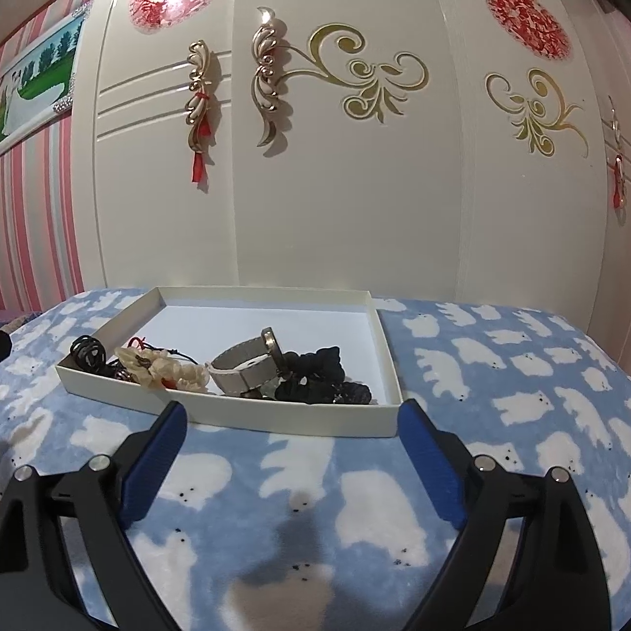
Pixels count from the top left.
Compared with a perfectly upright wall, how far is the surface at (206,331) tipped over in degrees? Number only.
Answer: 89
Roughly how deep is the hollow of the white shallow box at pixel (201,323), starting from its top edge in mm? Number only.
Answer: 28
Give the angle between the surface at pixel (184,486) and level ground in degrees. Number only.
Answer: 0
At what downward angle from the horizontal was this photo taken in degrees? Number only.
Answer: 25
